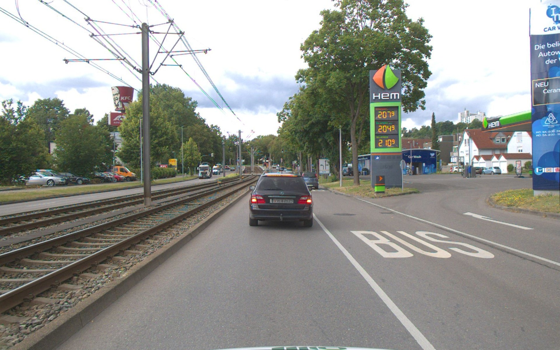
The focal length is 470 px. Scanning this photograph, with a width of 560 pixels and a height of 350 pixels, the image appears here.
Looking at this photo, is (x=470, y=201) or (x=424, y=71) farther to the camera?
(x=424, y=71)

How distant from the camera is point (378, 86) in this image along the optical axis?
103 feet

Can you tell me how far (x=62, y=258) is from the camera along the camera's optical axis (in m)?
8.32

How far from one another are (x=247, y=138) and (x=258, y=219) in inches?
2391

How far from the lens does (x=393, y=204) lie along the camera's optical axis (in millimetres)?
22293

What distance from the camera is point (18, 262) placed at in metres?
7.73

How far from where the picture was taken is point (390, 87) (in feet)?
102

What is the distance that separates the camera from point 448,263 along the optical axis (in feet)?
26.1

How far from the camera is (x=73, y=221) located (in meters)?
14.1

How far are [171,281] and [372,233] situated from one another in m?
6.54

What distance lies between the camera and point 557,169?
1857 cm

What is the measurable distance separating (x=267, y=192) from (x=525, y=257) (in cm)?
604

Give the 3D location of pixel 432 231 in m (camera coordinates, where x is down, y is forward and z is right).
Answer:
(1.49, 12.43, 3.89)

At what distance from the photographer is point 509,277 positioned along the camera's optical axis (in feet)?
22.7

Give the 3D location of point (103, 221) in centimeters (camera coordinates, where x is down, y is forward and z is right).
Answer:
(133, 1347, -516)

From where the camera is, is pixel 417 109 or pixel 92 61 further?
pixel 417 109

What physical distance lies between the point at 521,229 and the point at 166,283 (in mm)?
9722

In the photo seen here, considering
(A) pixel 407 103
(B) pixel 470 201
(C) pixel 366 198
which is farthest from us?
(A) pixel 407 103

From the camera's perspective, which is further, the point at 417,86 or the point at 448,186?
the point at 417,86

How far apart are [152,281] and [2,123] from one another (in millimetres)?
43207

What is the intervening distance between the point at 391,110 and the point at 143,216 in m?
20.8

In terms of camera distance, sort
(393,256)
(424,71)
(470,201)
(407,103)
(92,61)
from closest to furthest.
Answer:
1. (393,256)
2. (92,61)
3. (470,201)
4. (424,71)
5. (407,103)

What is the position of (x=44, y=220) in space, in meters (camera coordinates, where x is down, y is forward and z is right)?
(1.49, 15.21, -7.74)
